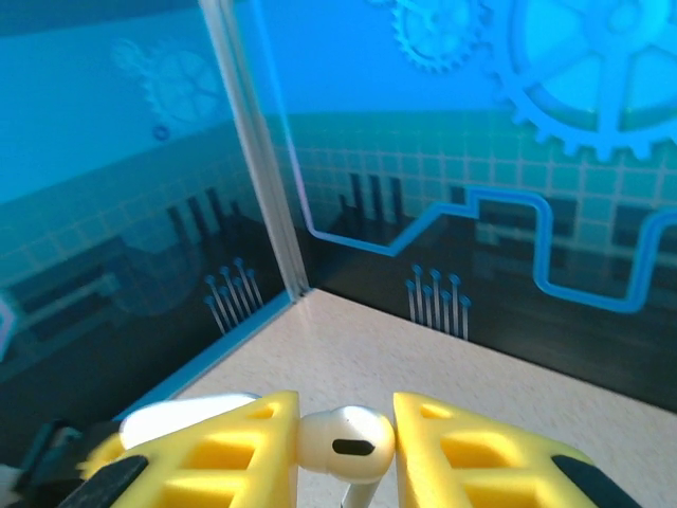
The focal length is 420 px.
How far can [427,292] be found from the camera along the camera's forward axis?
0.757 metres

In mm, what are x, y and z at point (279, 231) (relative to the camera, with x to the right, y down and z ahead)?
(-136, -61, 937)

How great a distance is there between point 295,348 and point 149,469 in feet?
2.521

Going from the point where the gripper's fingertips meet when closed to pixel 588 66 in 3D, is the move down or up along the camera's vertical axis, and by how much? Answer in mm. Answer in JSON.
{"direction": "up", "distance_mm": 240}

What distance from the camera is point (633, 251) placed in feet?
1.630

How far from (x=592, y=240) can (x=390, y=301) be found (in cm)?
39.7

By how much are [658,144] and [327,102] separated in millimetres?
471

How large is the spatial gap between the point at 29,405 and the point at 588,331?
0.858 m

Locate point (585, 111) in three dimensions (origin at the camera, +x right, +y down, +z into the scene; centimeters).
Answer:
(27.6, -16.5, 46.1)

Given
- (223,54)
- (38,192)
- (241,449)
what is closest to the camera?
(241,449)

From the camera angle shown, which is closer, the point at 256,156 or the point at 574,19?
the point at 574,19

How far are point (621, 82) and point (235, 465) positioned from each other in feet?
1.707

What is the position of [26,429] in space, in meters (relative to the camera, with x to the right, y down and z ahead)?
(-0.499, 0.273, 0.654)

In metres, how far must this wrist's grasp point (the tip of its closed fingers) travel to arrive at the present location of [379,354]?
0.684

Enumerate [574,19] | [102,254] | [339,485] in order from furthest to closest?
[102,254], [339,485], [574,19]

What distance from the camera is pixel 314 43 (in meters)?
0.660

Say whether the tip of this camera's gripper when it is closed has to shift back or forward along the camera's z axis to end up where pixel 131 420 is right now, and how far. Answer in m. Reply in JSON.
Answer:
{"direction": "forward", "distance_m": 0.070}

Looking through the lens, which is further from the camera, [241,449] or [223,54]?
[223,54]

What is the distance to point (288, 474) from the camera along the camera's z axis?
0.073 m

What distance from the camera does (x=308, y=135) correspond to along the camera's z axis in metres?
0.770

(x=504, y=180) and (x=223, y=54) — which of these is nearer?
(x=504, y=180)

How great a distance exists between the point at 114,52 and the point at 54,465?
65.4 centimetres

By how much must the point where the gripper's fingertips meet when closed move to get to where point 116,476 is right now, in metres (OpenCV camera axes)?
(-0.033, -0.003, -0.034)

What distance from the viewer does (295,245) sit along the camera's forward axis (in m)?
0.959

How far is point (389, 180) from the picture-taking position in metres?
0.694

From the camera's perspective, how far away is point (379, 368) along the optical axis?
2.379 feet

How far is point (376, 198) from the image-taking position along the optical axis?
2.406ft
